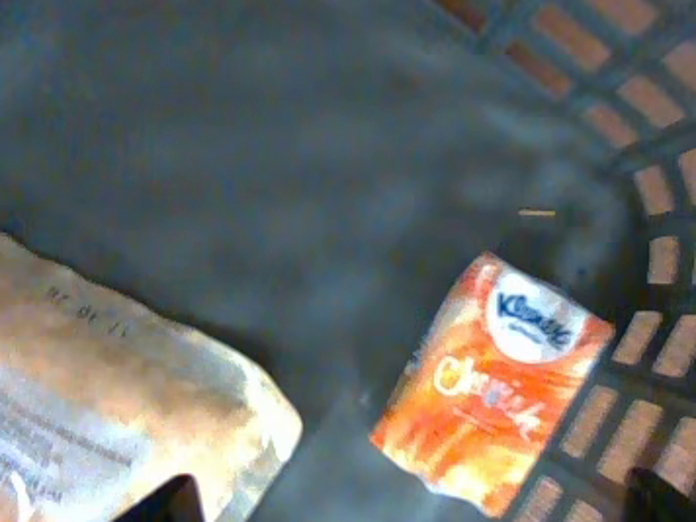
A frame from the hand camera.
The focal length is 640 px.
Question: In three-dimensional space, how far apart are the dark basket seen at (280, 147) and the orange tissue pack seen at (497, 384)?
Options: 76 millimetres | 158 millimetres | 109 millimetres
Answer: 109 millimetres

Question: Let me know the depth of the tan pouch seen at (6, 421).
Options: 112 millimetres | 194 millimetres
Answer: 194 millimetres

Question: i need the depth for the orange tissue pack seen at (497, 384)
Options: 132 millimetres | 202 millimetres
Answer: 202 millimetres

